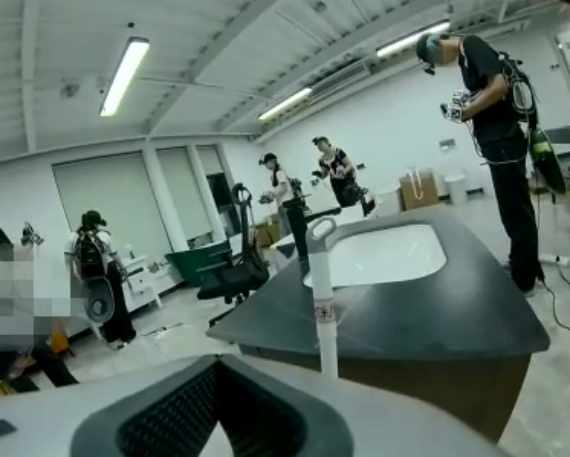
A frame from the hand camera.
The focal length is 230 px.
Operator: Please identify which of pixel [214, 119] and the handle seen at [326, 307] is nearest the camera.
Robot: The handle seen at [326, 307]
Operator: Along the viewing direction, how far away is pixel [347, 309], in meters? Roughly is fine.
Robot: Roughly 0.36 meters
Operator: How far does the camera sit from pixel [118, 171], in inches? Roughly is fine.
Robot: Roughly 117 inches
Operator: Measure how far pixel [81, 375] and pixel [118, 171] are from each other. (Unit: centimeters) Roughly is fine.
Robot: Roughly 295 centimeters
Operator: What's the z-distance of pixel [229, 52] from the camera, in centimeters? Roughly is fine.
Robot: Roughly 238 centimeters
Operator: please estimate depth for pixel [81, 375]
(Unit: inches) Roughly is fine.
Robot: Roughly 51 inches
